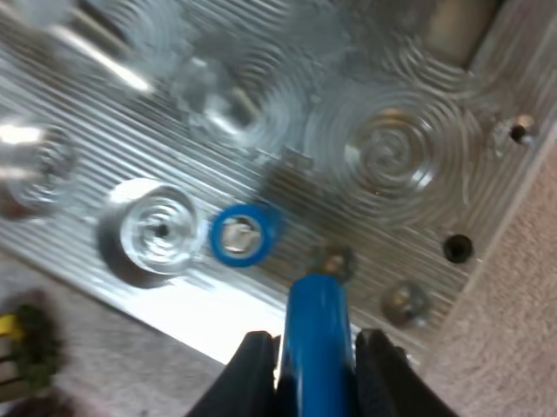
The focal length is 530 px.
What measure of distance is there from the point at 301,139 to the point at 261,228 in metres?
0.06

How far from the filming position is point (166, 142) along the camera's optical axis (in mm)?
194

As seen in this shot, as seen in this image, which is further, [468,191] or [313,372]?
[468,191]

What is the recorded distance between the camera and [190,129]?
193mm

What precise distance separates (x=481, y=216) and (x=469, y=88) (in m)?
0.05

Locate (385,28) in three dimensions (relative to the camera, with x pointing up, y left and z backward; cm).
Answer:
(6.7, -3.5, -18.9)

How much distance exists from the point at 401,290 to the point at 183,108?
0.337ft

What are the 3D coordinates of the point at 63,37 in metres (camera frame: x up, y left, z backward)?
(0.064, 0.079, -0.191)

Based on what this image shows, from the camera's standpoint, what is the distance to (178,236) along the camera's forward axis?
19.4 centimetres

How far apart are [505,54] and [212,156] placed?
10.9 centimetres

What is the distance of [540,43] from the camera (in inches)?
7.25

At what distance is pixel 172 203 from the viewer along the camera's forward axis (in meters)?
0.19

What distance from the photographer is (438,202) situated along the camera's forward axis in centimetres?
19.0

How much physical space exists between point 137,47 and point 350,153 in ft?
0.28

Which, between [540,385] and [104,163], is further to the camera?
[540,385]

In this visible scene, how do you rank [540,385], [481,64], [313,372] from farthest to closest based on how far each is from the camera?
[540,385] > [481,64] > [313,372]

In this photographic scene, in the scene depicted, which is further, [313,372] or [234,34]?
[234,34]

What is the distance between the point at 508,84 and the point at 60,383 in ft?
0.75

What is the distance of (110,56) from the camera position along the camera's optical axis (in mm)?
193

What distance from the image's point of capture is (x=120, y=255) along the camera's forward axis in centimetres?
19.6

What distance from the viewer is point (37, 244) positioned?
196mm

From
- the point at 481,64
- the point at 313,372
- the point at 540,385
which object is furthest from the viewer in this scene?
the point at 540,385

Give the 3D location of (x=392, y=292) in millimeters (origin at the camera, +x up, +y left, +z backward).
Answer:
(-27, -39, -190)
